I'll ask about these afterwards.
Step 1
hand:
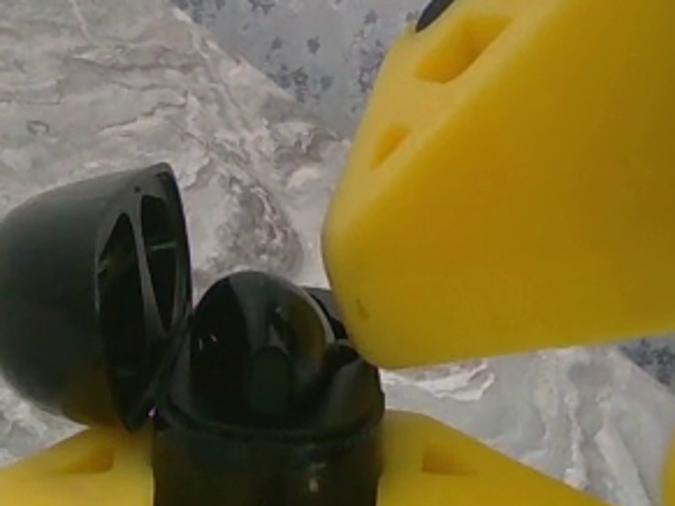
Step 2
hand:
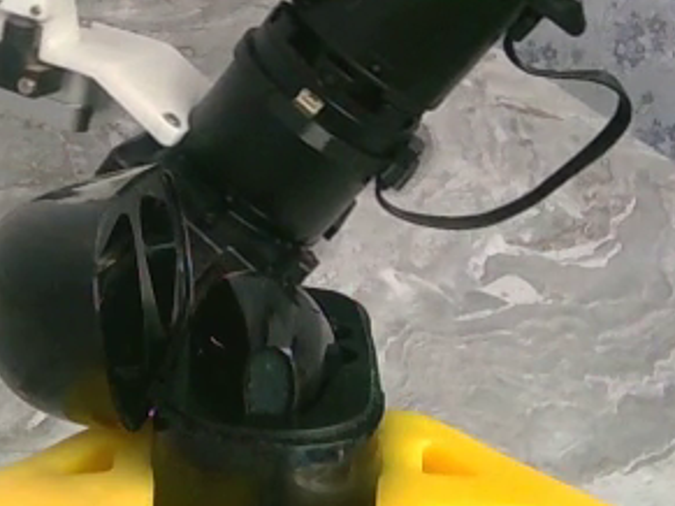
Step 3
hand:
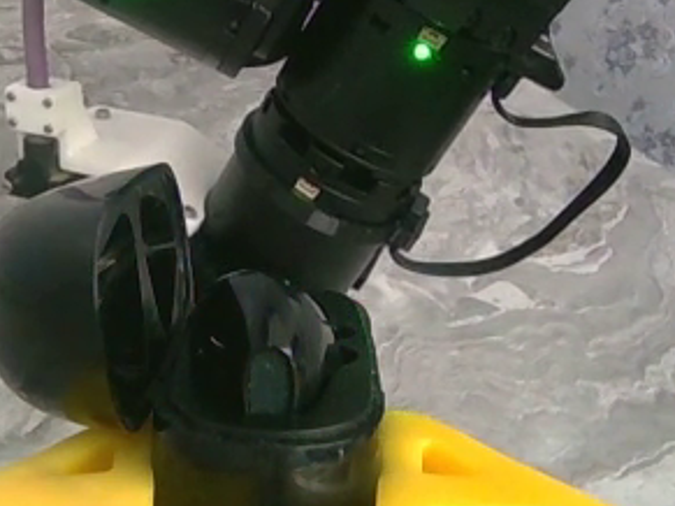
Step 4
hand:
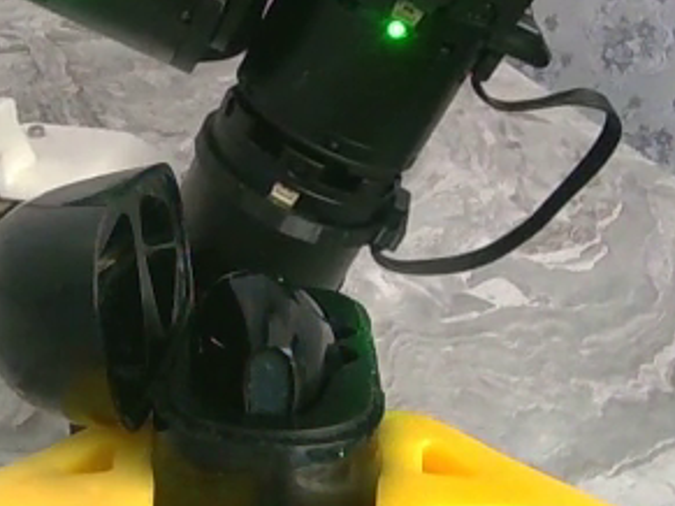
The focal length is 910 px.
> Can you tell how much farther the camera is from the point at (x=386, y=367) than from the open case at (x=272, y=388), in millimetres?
352 millimeters
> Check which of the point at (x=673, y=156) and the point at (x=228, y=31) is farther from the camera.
The point at (x=673, y=156)
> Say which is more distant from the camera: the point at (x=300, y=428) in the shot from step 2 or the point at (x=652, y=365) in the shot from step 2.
The point at (x=652, y=365) in the shot from step 2
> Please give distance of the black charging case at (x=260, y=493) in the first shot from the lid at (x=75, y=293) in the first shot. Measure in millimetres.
21 millimeters
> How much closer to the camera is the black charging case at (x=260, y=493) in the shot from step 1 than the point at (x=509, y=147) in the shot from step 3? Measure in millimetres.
531 millimeters
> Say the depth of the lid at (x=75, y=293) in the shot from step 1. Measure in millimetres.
72 millimeters
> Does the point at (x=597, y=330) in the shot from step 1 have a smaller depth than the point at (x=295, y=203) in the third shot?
Yep
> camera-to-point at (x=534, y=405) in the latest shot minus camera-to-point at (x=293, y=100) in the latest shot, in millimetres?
214 millimeters
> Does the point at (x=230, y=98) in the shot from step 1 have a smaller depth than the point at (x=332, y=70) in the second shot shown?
Nope
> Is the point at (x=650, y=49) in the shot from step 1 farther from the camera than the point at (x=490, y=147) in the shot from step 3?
Nope
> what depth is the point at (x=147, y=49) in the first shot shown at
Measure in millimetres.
600 millimeters
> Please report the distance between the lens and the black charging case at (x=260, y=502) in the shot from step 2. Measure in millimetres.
74 millimeters
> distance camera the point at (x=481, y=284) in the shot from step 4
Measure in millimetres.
495 millimeters
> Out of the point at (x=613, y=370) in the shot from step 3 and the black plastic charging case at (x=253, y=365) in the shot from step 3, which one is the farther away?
The point at (x=613, y=370) in the shot from step 3
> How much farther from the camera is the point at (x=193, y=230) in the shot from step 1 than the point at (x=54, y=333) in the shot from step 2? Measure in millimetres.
403 millimeters
